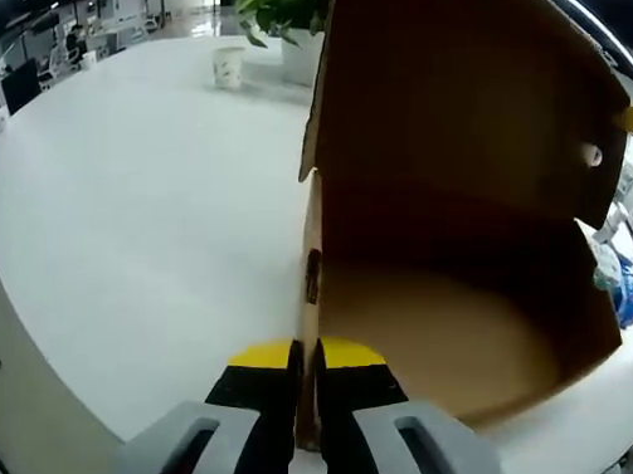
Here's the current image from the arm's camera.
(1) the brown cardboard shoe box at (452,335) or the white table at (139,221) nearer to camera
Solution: The brown cardboard shoe box
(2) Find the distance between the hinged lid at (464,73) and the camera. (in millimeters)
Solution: 123 mm
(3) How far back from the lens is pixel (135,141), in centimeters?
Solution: 31.7 cm
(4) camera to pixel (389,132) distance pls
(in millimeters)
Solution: 158 mm
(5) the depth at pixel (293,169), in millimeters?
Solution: 306 mm
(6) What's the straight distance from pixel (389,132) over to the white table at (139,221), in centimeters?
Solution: 24.5 cm
